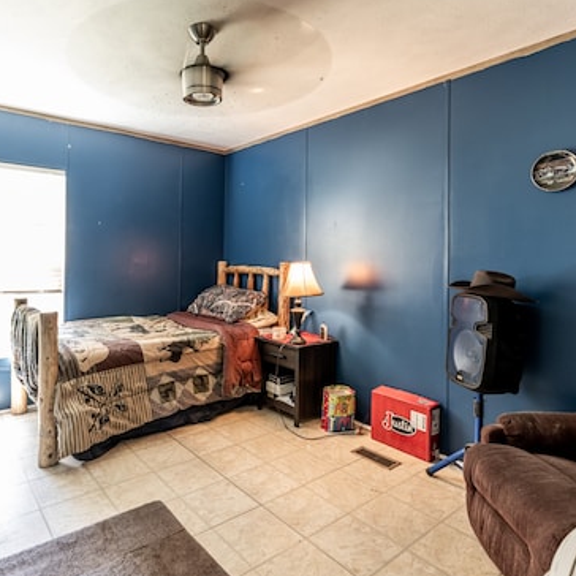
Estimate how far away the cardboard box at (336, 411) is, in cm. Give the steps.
Opposite edges: (338, 384), (338, 432)
True span ~ 38.2 cm
Apparent span = 432 - 384 = 48 px
Focal length ~ 410 px
Depth = focal length * true span / apparent span = 410 * 38.2 / 48 = 326.3 cm
